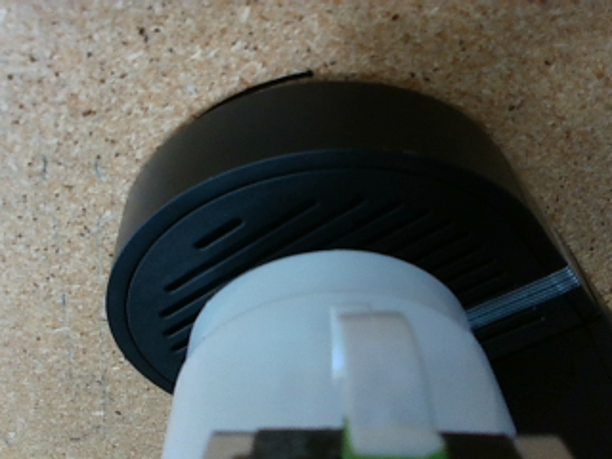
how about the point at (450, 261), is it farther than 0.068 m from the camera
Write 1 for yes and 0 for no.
1
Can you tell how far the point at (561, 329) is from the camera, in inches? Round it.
7 in
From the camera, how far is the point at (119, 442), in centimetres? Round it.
26 cm
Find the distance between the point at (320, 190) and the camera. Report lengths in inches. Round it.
5 in
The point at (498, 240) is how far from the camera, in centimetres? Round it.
14 cm
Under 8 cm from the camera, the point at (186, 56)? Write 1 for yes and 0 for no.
0
